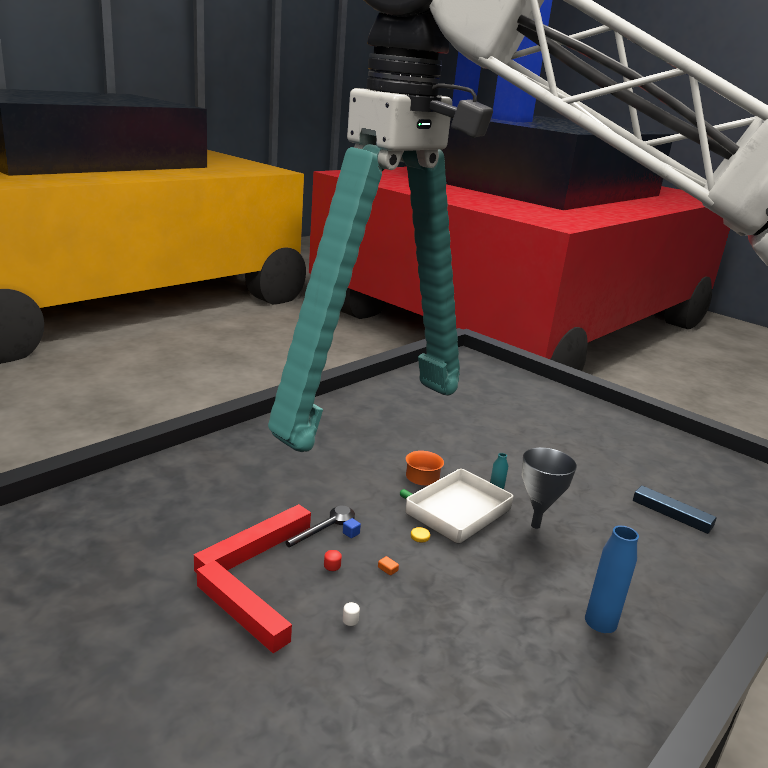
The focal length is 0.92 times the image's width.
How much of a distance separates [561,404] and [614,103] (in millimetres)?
4864

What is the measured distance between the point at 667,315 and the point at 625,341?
58.9 cm

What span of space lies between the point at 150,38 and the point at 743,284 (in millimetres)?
4705

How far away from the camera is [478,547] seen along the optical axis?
3.782 feet

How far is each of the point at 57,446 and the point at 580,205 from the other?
118.21 inches

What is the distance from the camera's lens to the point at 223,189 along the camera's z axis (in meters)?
4.21

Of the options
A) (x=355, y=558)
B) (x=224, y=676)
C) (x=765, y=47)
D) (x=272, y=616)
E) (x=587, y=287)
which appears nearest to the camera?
(x=224, y=676)

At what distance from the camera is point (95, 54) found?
187.15 inches

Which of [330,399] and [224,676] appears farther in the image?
[330,399]

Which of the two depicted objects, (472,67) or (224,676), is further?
(472,67)

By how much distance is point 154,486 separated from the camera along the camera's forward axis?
1226 mm

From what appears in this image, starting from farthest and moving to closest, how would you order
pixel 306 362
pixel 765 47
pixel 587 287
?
pixel 765 47
pixel 587 287
pixel 306 362

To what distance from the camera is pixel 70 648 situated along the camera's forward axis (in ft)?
2.91

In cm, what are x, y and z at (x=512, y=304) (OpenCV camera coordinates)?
(66.2, -41.0, 365.6)

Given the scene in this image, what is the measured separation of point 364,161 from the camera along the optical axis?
0.61 m

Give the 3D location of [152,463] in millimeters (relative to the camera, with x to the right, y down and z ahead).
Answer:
(-422, 145, 1292)

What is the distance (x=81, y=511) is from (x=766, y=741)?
6.049ft

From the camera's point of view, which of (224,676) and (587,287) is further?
(587,287)

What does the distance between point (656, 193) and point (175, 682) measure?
474.6 cm

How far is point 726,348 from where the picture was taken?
4828 millimetres

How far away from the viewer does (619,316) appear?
413.3cm

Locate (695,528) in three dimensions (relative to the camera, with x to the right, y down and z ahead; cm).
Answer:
(55.3, 25.6, 125.9)

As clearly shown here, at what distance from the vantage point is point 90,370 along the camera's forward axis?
3.60 meters
